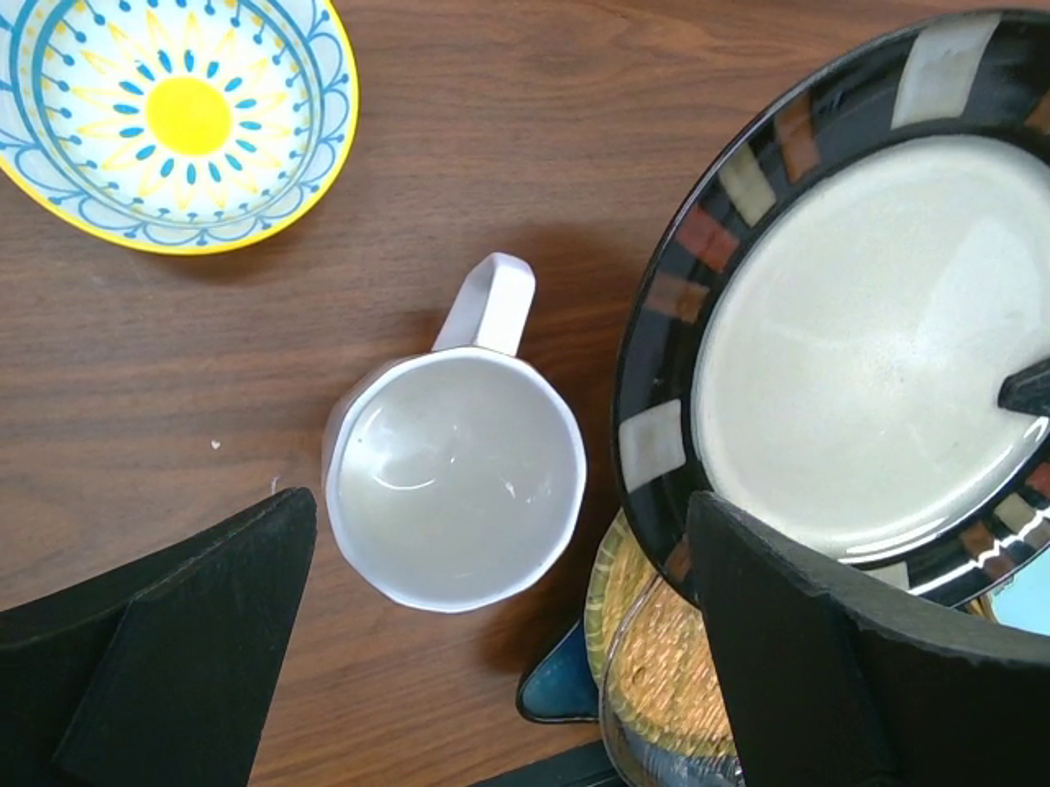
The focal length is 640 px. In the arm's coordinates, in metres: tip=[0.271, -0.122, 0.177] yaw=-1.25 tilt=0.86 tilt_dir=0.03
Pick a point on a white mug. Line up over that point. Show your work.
White mug: at (504, 466)
Spot straight below the gripper: (404, 443)
Error right in the picture ≈ 0.028 m
Error up in the picture ≈ -0.003 m
Picture right, in the arm's axes = (cos(yaw), sin(yaw)) = (cos(-1.25), sin(-1.25)) = (0.315, -0.949)
Picture up, in the arm's axes = (-sin(yaw), cos(yaw)) = (0.949, 0.315)
Move = error right × picture right + error up × picture up = 0.028 × (0.315, -0.949) + (-0.003) × (0.949, 0.315) = (0.006, -0.028) m
Goal = tip + move = (0.271, -0.122) + (0.006, -0.028) = (0.277, -0.150) m
Distance to move = √(0.006² + (-0.028)²) = 0.029 m
Lined up to begin with (within 0.02 m)? 0.029 ≥ 0.02, so no
